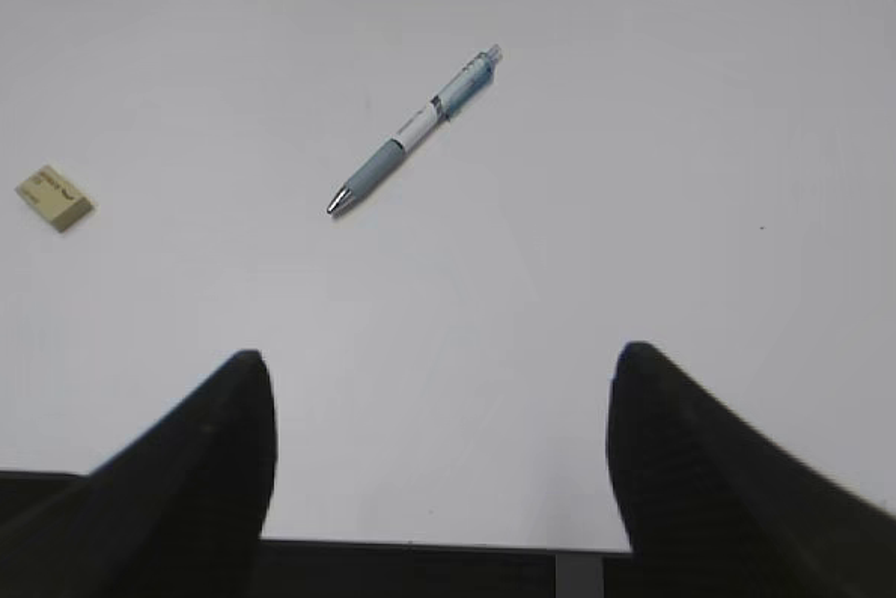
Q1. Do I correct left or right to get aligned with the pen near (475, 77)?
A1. Right

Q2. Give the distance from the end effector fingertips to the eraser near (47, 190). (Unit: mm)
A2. ~334 mm

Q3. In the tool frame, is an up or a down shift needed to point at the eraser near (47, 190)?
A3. Down

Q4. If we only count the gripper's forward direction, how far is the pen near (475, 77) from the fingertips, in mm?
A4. ~318 mm

